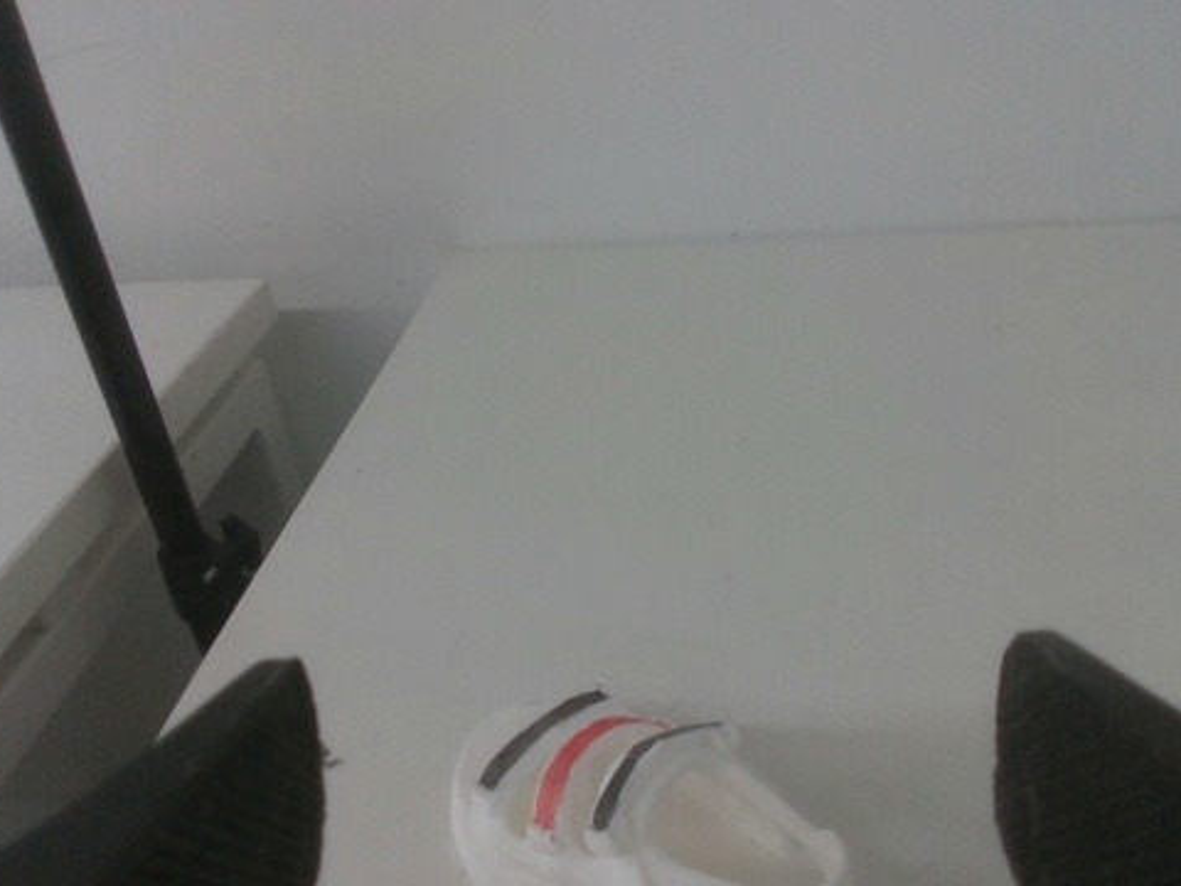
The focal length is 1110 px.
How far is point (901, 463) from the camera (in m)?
0.43
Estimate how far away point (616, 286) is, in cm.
60.8
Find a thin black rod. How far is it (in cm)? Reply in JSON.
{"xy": [92, 321], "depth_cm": 42.9}
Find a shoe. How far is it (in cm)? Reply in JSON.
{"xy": [631, 806], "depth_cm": 24.7}
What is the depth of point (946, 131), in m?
0.59
